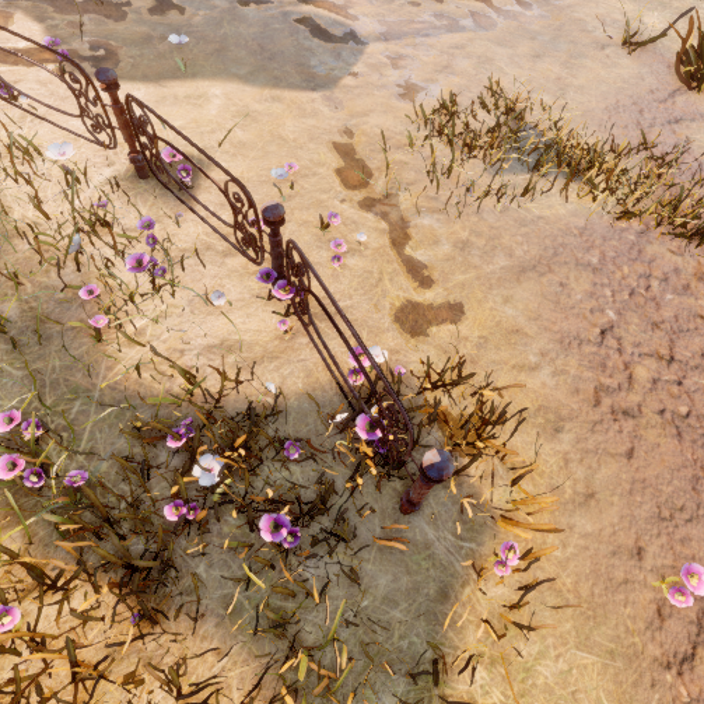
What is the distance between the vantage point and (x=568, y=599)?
108 inches

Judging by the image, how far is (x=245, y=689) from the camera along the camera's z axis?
2.47 m

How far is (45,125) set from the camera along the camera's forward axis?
190 inches

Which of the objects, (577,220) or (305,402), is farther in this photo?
(577,220)

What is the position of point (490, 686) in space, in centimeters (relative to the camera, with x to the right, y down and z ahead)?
(80, 192, 250)

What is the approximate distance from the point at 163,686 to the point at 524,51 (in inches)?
338

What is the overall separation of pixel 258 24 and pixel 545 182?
4653 millimetres

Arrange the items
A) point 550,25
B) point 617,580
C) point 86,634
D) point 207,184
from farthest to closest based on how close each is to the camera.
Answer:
point 550,25, point 207,184, point 617,580, point 86,634

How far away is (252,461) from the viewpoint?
3.11m

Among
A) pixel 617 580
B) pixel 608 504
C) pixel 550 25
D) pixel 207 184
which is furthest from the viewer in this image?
pixel 550 25

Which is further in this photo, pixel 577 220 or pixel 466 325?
pixel 577 220

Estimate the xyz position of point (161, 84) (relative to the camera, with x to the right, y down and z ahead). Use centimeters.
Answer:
(-220, -313, 545)

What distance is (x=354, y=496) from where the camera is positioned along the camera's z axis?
3039 mm

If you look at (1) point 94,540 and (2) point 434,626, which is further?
(1) point 94,540

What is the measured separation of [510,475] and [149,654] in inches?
97.1

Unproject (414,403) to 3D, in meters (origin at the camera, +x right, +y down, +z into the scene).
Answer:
(0.50, 0.40, 3.43)

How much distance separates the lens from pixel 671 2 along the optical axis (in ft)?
26.8

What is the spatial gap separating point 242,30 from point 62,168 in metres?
3.69

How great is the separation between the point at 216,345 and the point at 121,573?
5.31ft

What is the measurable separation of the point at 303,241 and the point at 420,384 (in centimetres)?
178

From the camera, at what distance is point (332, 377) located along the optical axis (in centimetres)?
334

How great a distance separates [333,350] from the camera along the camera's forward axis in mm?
3638

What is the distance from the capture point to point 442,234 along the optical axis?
4484mm
